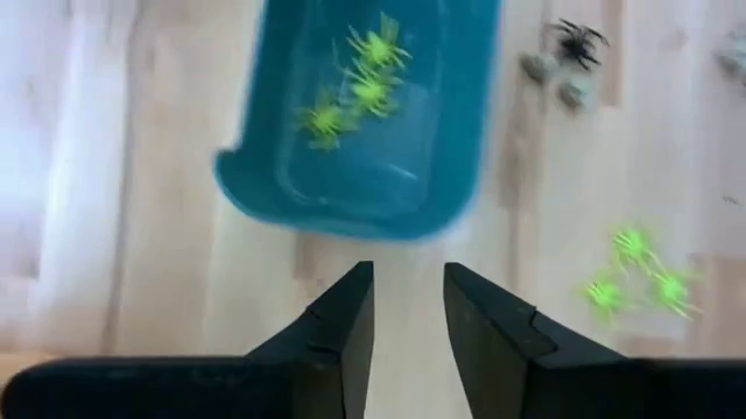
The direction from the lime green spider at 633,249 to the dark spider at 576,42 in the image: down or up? up
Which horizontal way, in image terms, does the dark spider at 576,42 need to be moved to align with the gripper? left
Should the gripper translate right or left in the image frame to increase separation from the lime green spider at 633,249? left
